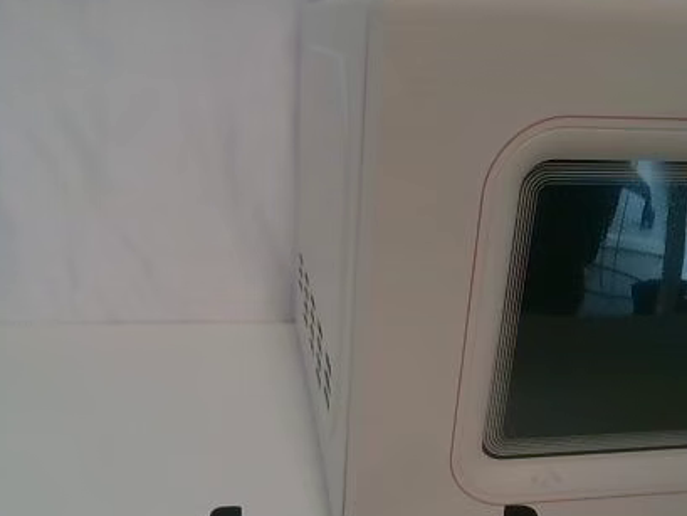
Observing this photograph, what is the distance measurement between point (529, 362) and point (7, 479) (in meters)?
0.285

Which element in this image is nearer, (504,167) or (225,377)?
(504,167)

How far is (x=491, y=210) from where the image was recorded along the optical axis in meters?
0.234

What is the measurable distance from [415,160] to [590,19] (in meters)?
0.069

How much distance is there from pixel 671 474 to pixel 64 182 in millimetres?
453

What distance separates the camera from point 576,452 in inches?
11.10

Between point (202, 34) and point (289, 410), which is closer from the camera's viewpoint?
point (289, 410)

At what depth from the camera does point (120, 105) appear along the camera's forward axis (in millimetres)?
502

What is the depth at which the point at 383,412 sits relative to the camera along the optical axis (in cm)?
25.7

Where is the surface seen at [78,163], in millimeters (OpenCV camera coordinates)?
(-204, -72, 513)

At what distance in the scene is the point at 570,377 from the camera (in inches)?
10.60

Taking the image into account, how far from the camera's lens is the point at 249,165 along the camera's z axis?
20.88 inches

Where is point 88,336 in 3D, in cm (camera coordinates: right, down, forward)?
(-20.5, 6.4, 53.0)

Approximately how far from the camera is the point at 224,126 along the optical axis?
0.517 meters

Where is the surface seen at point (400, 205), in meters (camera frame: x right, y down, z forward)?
(0.019, -0.017, 0.229)

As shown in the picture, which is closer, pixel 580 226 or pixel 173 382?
pixel 580 226

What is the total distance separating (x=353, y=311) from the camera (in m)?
0.249

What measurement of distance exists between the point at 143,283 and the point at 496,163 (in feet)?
1.299

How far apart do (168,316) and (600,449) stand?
38.5 centimetres

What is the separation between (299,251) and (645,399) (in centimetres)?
27.0

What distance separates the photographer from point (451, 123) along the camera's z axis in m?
0.221

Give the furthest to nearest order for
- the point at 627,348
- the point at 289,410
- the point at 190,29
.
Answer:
1. the point at 190,29
2. the point at 289,410
3. the point at 627,348

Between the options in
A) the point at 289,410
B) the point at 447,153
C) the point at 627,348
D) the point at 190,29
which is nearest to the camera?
the point at 447,153
